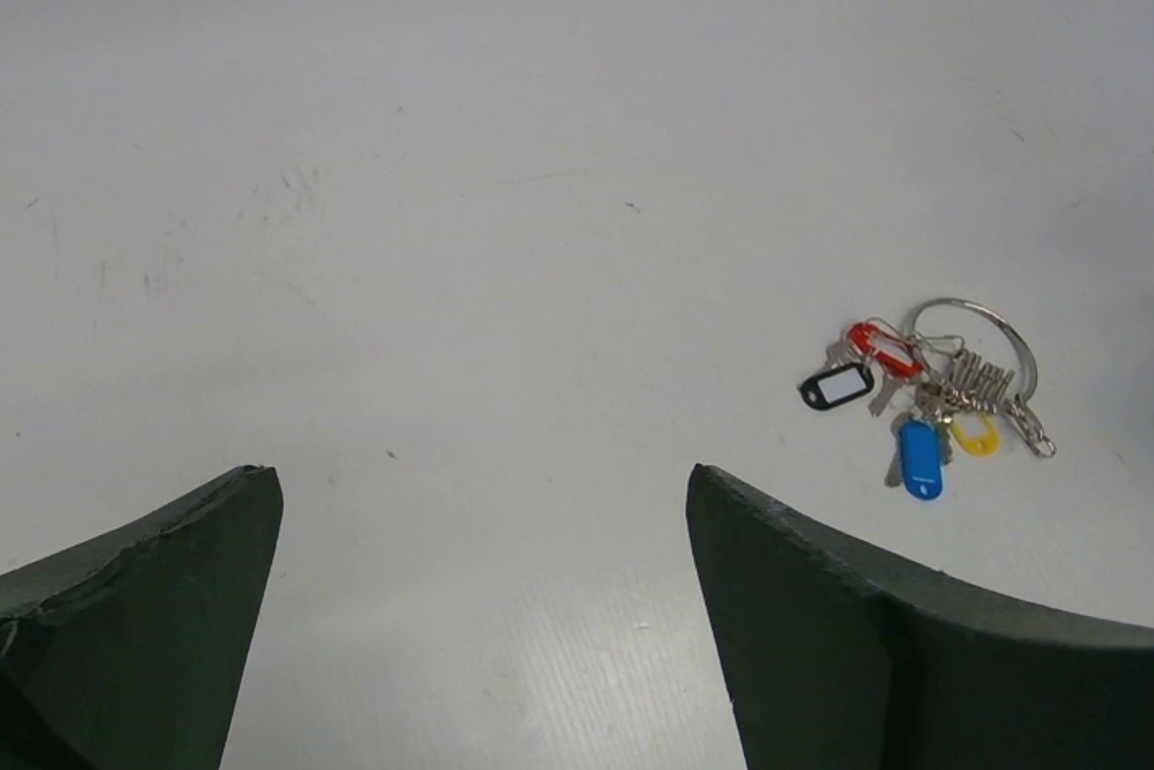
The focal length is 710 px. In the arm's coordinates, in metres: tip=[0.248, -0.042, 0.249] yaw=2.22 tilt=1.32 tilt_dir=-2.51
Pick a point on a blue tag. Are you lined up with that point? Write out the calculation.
Blue tag: pixel (919, 446)
Where the gripper would land if lowered vertically: (451, 622)
Gap right in the picture ≈ 0.263 m
Gap up in the picture ≈ 0.099 m
Picture right, in the arm's axes = (cos(yaw), sin(yaw)) = (cos(2.22), sin(2.22)) = (-0.605, 0.797)
Picture up, in the arm's axes = (-sin(yaw), cos(yaw)) = (-0.797, -0.605)
Move = gap right * picture right + gap up * picture up = 0.263 * (-0.605, 0.797) + 0.099 * (-0.797, -0.605) = (-0.238, 0.150) m
Goal = tip + move = (0.248, -0.042) + (-0.238, 0.150) = (0.010, 0.108) m
Distance to move = sqrt((-0.238)^2 + 0.150^2) = 0.281 m
Lined up (within 0.02 m)? 0.281 >= 0.02, so no
